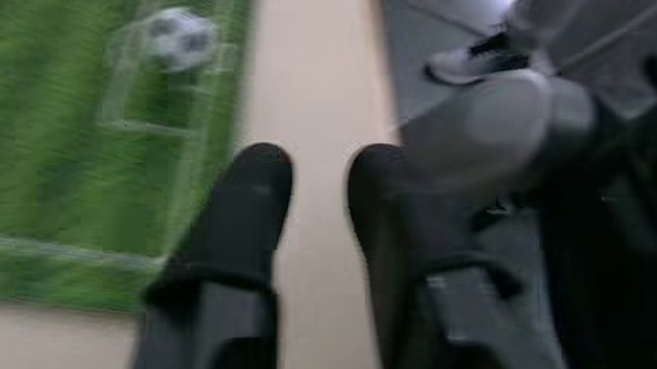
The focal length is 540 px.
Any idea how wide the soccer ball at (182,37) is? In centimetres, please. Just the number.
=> 2.6
